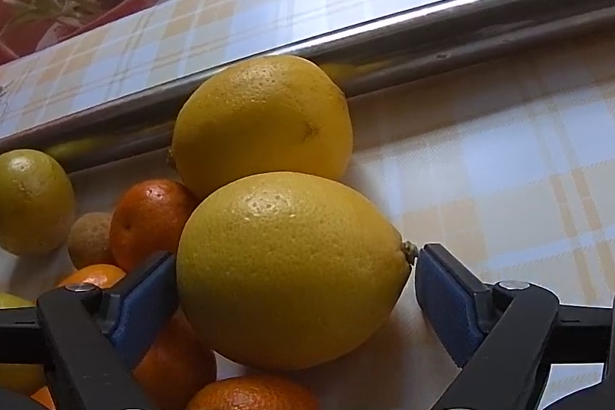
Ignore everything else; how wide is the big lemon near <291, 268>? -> 5.0 centimetres.
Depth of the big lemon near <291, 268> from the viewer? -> 11.5 centimetres.
